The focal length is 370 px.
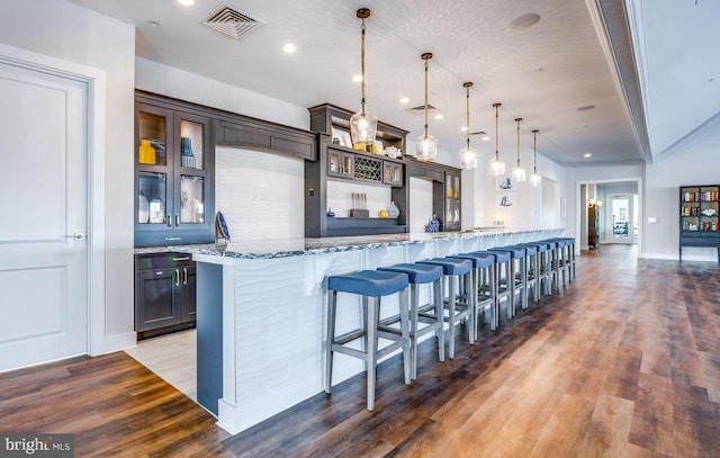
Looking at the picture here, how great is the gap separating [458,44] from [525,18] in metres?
0.65

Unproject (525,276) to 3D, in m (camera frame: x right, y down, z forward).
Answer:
(2.09, 0.59, 4.70)

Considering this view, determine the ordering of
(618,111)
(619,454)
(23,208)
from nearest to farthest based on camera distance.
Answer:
(619,454), (23,208), (618,111)

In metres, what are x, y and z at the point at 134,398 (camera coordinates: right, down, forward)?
(-1.40, 1.05, 2.32)

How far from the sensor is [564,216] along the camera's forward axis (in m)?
12.2

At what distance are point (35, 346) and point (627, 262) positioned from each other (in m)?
11.5

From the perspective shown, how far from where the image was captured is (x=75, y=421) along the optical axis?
2.06 metres

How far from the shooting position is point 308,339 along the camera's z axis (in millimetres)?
2418

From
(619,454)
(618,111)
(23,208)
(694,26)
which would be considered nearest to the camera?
(619,454)

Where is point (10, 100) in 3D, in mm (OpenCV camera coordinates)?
(-2592, -952, 2777)

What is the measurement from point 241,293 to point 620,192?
18.8 metres

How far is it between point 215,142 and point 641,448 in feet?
13.9

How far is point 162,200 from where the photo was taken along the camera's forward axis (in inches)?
145

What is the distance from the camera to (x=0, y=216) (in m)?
2.74

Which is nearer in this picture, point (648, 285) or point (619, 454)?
point (619, 454)

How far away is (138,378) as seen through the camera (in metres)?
2.64

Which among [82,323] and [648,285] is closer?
[82,323]

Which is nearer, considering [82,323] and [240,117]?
[82,323]

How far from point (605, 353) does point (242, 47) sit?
4325 millimetres

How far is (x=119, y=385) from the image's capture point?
2.53m

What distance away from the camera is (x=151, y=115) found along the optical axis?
3604mm

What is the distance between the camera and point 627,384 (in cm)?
254

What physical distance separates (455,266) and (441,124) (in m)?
4.23
